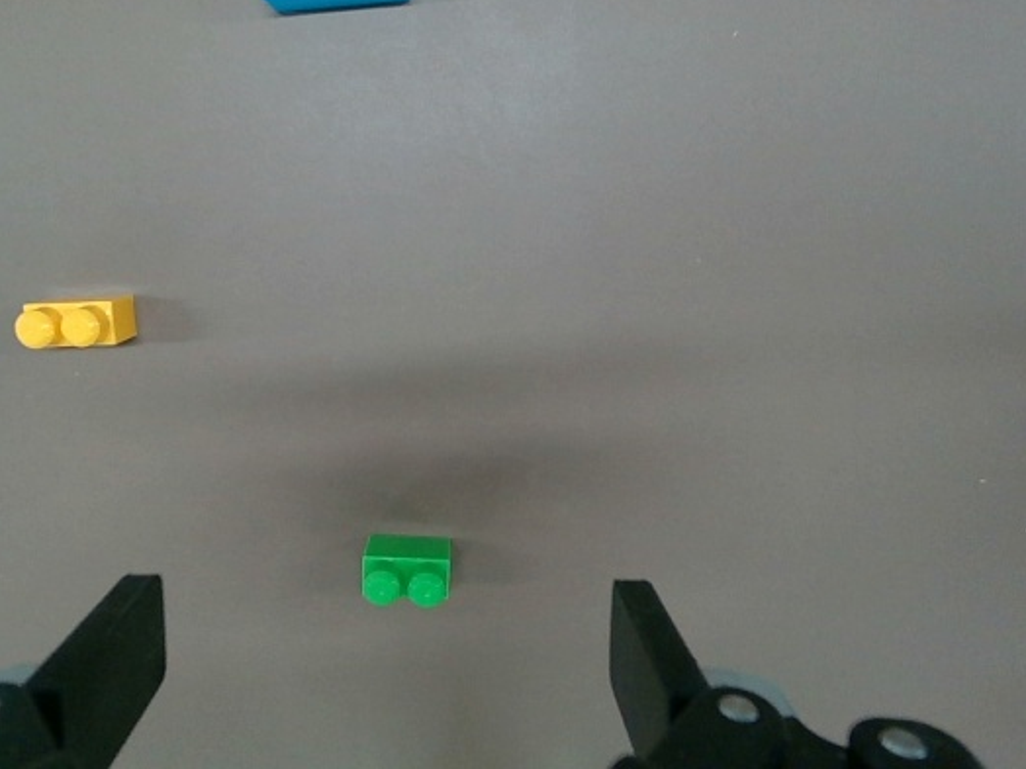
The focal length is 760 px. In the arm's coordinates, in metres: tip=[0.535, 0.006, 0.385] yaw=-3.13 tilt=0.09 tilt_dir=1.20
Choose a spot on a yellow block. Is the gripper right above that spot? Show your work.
Yellow block: pixel (69, 323)
Going straight down, the gripper lands at: (442, 302)
Gap right in the image: about -0.250 m
Gap up in the image: about -0.003 m
Image right, in the arm's axes = (cos(yaw), sin(yaw)) = (cos(-3.13), sin(-3.13)) = (-1.000, -0.012)
Image up, in the arm's axes = (-sin(yaw), cos(yaw)) = (0.012, -1.000)
Move = gap right * image right + gap up * image up = -0.250 * (-1.000, -0.012) + (-0.003) * (0.012, -1.000) = (0.250, 0.006) m
Goal = tip + move = (0.535, 0.006) + (0.250, 0.006) = (0.785, 0.012) m
Length of the move = sqrt(0.250^2 + 0.006^2) = 0.250 m
Lined up (within 0.02 m)? 0.250 >= 0.02, so no
